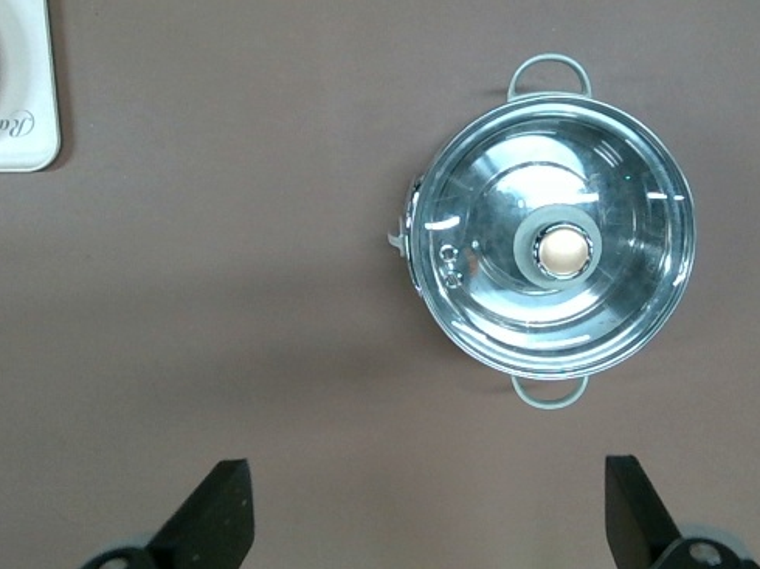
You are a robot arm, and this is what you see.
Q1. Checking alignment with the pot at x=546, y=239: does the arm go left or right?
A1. right

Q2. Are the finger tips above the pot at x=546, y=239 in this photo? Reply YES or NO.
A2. NO

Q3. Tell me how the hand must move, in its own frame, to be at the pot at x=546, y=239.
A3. 2.9 inches right, then 1.2 inches up, then 12.1 inches forward

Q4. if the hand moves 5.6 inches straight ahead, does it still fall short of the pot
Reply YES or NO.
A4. YES

